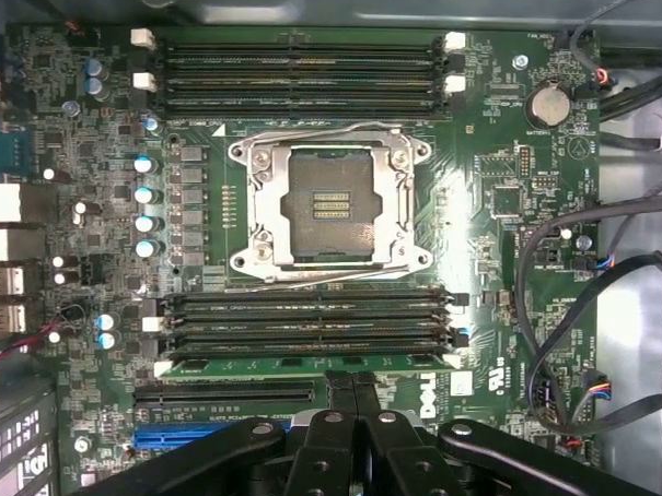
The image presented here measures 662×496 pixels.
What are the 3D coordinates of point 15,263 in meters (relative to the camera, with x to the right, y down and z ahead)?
(-0.149, 0.008, 0.202)

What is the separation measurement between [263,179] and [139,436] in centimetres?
14.3

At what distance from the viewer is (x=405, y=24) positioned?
220 mm

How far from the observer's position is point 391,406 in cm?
22.7

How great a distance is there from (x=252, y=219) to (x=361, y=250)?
0.058 meters

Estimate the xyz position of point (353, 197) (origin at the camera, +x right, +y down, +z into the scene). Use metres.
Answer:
(0.012, -0.026, 0.220)

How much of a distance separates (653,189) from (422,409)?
0.593 ft

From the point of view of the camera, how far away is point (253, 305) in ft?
0.725

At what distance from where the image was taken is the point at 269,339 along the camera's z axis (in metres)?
0.221

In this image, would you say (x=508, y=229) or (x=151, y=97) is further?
(x=508, y=229)

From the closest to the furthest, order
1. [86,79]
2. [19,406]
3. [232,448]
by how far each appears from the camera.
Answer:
1. [232,448]
2. [19,406]
3. [86,79]

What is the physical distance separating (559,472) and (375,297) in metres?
0.143

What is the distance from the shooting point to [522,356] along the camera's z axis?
22.9cm

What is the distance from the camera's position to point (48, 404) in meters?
0.214

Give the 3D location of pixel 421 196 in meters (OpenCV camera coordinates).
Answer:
(0.047, -0.027, 0.224)

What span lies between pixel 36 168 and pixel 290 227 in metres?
0.130

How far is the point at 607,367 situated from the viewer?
244mm

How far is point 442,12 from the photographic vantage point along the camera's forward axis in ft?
0.699

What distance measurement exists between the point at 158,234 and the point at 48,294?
63 millimetres

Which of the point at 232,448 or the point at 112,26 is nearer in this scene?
the point at 232,448

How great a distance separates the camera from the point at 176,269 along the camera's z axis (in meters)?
0.220

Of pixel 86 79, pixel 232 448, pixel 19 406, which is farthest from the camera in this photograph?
pixel 86 79

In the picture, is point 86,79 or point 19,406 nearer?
point 19,406
